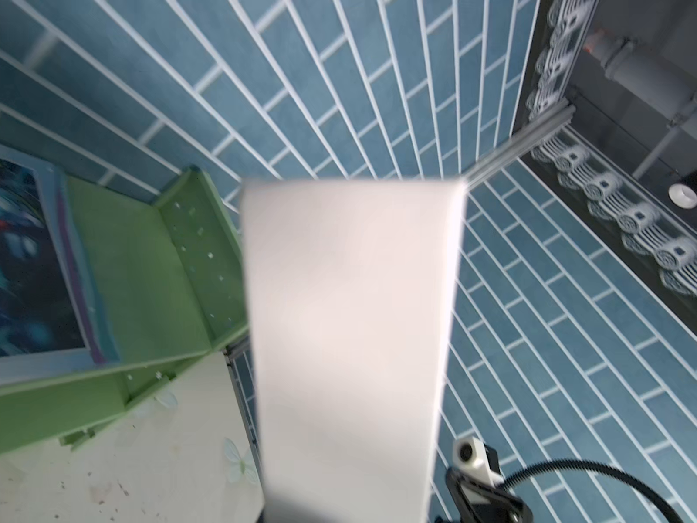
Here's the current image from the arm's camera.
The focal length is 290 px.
[request] Check if the spot at pixel column 367, row 144 is closer to camera than the spot at pixel column 197, row 351. (Y/N)
[reply] N
[request] At what distance from the camera does the shelf located at column 149, row 281 appear (millimetres)? Use a full sentence.
[reply] Seen from the camera, the shelf located at column 149, row 281 lies at a depth of 304 mm.
[request] What depth would a depth sensor at the camera report for the spot at pixel column 504, row 176 (millimetres)? Use a full sentence.
[reply] The distance between the lens and the spot at pixel column 504, row 176 is 669 mm.
[request] Between the spot at pixel column 73, row 263 and the spot at pixel column 187, row 300, what's closest to the camera? Use a full sentence.
[reply] Measured from the camera, the closer of the spot at pixel column 73, row 263 and the spot at pixel column 187, row 300 is the spot at pixel column 73, row 263.
[request] How far into the scene is the spot at pixel column 27, row 382, counting from the camera (millimetres)? Use a full sentence.
[reply] From the viewpoint of this photo, the spot at pixel column 27, row 382 is 170 mm away.
[request] Estimate the camera's range to the spot at pixel column 461, row 83. Answer in millimetres. Use a full sentence.
[reply] The camera depth at the spot at pixel column 461, row 83 is 470 mm.
